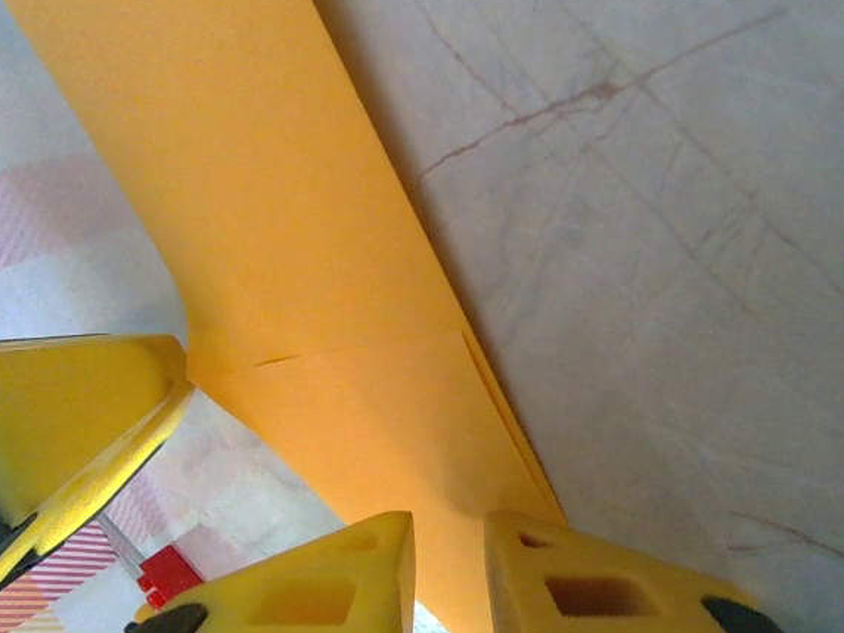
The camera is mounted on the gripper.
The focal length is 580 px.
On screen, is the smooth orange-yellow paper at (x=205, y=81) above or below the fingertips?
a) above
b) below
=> a) above
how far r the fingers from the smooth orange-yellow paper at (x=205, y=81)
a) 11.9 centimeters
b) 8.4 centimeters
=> b) 8.4 centimeters
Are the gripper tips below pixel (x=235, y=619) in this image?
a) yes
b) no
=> b) no
